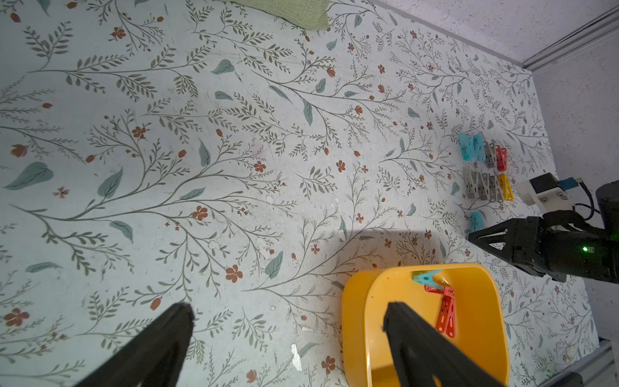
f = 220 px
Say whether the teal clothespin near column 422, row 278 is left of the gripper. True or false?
False.

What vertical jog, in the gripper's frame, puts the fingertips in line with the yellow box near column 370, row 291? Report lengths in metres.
Down by 0.117 m.

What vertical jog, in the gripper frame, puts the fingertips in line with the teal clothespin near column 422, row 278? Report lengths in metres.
Down by 0.197 m.

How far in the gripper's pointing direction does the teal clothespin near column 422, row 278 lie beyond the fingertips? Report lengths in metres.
0.198 m.

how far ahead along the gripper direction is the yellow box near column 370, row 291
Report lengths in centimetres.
10.9 cm.

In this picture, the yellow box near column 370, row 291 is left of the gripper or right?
Right.

